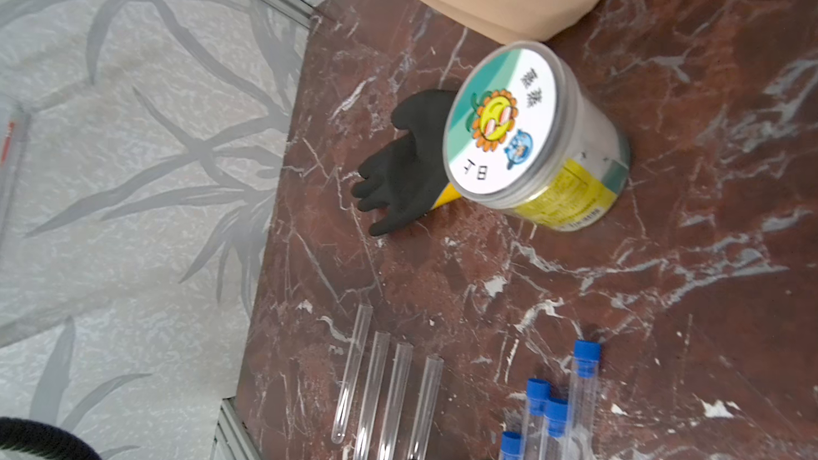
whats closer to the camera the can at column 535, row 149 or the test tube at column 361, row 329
Should be the can.
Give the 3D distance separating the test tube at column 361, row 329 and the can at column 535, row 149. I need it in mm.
Estimated: 305 millimeters.
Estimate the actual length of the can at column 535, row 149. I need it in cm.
Roughly 11.4 centimeters.
